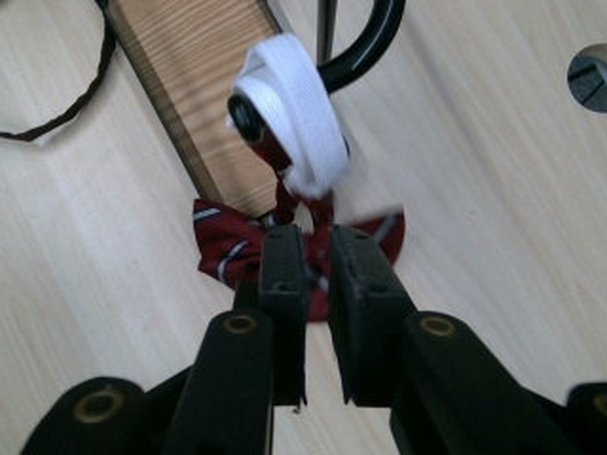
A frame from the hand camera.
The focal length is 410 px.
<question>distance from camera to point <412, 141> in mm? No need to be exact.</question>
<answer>296</answer>
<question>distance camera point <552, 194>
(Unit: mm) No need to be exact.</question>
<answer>300</answer>
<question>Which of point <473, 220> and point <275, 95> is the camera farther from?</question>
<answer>point <473, 220></answer>
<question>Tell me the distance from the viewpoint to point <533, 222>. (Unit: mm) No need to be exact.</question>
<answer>298</answer>
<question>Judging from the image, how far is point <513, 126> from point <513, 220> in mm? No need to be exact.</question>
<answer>67</answer>
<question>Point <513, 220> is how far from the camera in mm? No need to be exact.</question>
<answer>297</answer>
